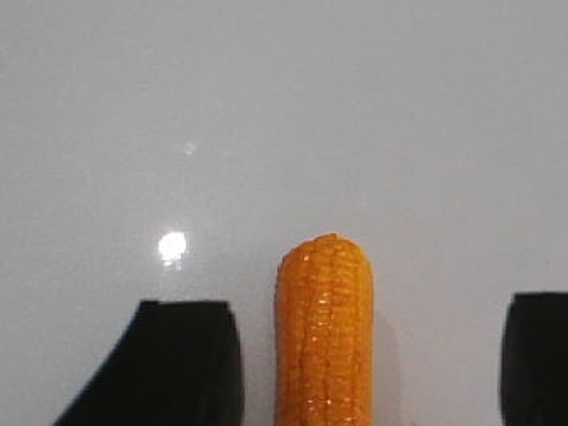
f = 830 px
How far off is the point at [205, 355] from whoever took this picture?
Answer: The camera is 10.3 cm from the point at [205, 355].
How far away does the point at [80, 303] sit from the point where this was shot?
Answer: Looks like 41.4 cm.
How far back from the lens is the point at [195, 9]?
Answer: It's roughly 51.6 cm from the lens.
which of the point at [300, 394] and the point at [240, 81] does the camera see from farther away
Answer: The point at [240, 81] is further away.
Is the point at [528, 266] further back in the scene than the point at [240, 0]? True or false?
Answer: false
